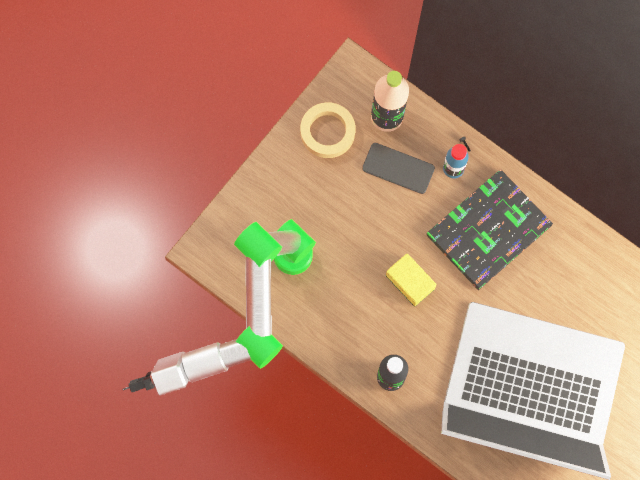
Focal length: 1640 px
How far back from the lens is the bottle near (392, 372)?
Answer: It's 3.18 metres away.
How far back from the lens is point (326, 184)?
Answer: It's 3.41 metres away.
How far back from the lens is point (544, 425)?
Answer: It's 3.27 metres away.
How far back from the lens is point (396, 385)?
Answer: It's 3.24 metres away.
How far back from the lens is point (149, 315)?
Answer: It's 4.29 metres away.
